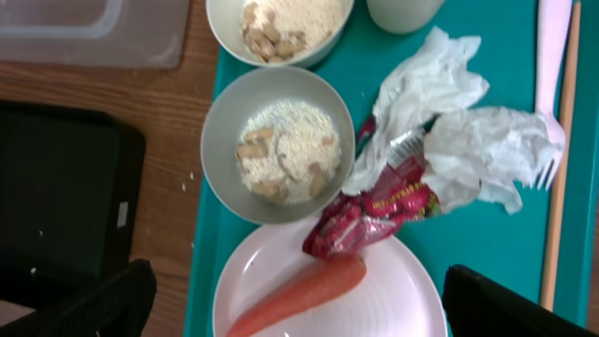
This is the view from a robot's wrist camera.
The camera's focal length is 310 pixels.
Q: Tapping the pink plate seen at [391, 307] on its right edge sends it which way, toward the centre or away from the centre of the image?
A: Toward the centre.
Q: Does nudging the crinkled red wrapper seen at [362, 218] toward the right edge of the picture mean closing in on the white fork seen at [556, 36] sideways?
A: Yes.
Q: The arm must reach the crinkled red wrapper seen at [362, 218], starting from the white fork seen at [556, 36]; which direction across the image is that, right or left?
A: Left.
